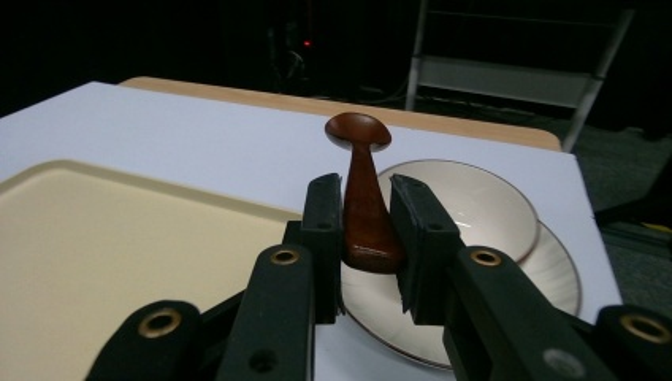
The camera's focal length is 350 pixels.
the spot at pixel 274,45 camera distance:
176.7 cm.
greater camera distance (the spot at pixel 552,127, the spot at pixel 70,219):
The spot at pixel 552,127.
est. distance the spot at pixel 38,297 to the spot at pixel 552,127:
190.2 cm.
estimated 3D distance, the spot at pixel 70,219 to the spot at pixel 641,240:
154.6 cm.
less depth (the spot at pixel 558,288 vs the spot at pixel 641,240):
The spot at pixel 558,288.
